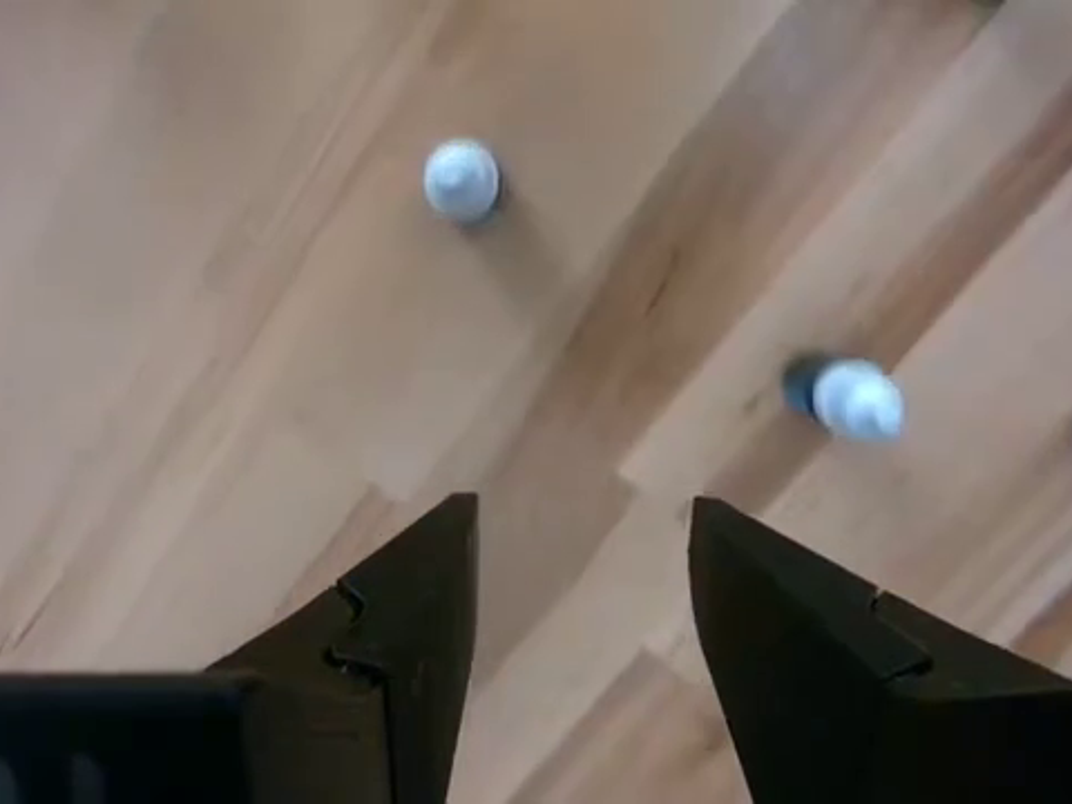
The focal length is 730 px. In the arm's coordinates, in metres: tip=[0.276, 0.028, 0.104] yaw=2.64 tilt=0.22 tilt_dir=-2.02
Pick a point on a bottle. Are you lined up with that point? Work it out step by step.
Bottle: at (461, 182)
Going straight down, the gripper lands at: (571, 430)
Gap right in the image ≈ -0.027 m
Gap up in the image ≈ 0.063 m
Image right, in the arm's axes = (cos(yaw), sin(yaw)) = (cos(2.64), sin(2.64)) = (-0.877, 0.481)
Image up, in the arm's axes = (-sin(yaw), cos(yaw)) = (-0.481, -0.877)
Move = gap right · image right + gap up · image up = -0.027 · (-0.877, 0.481) + 0.063 · (-0.481, -0.877) = (-0.007, -0.068) m
New position = tip + move = (0.276, 0.028) + (-0.007, -0.068) = (0.269, -0.040) m
Length of the move = √((-0.007)² + (-0.068)²) = 0.068 m
Lined up (within 0.02 m)? 0.068 ≥ 0.02, so no
